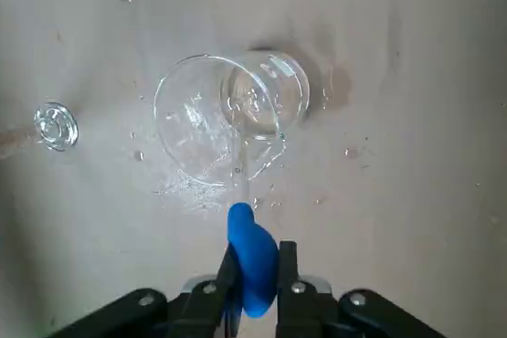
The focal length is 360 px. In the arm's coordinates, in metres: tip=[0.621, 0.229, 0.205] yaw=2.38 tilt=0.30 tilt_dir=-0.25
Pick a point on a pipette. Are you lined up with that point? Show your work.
Pipette: pixel (253, 264)
Going straight down, the gripper lands at: (328, 138)
Offset right in the picture ~ 0.004 m
Offset up in the picture ~ 0.013 m (measured parallel to the ground, though from here the point appears below the landing spot)
Picture right, in the arm's axes = (cos(yaw), sin(yaw)) = (cos(2.38), sin(2.38)) = (-0.724, 0.690)
Picture up, in the arm's axes = (-sin(yaw), cos(yaw)) = (-0.690, -0.724)
Move = offset right * picture right + offset up * picture up = 0.004 * (-0.724, 0.690) + 0.013 * (-0.690, -0.724) = (-0.012, -0.007) m
New position = tip + move = (0.621, 0.229) + (-0.012, -0.007) = (0.609, 0.222) m
Length of the move = sqrt((-0.012)**2 + (-0.007)**2) = 0.014 m
Lined up (within 0.02 m)? 0.014 < 0.02, so yes
